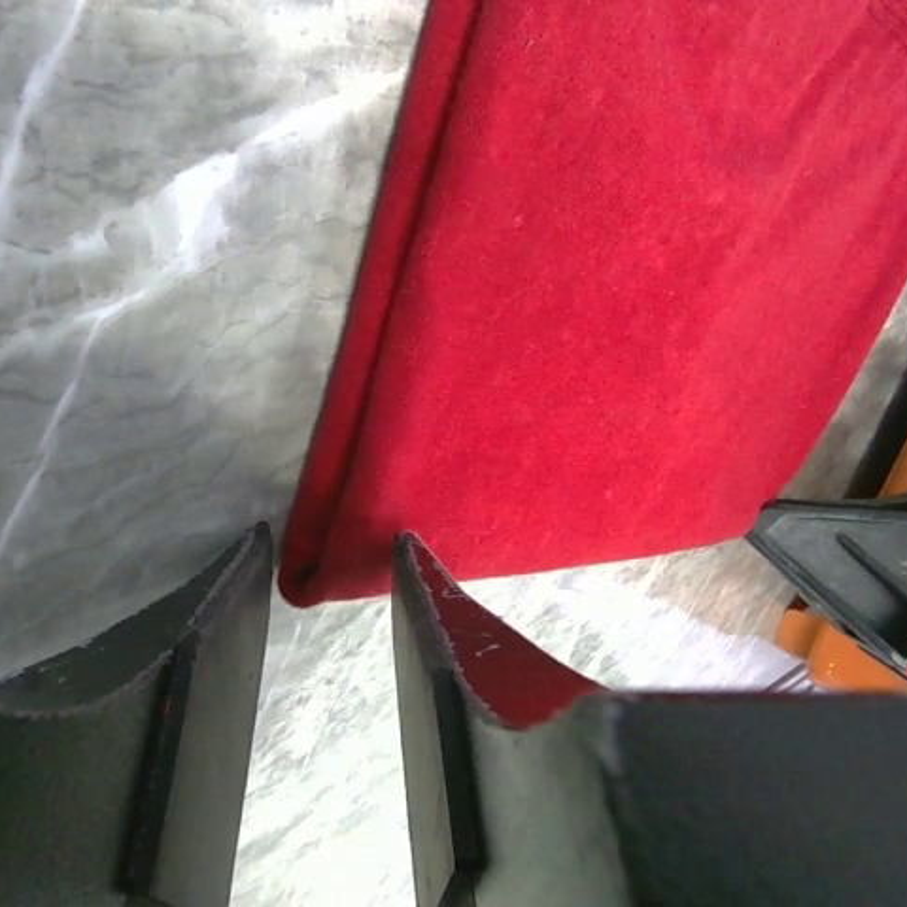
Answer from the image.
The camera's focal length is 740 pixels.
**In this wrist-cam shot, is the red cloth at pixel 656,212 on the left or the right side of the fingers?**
Right.

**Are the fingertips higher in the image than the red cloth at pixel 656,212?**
No.

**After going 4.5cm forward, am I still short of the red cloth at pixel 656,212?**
Yes.

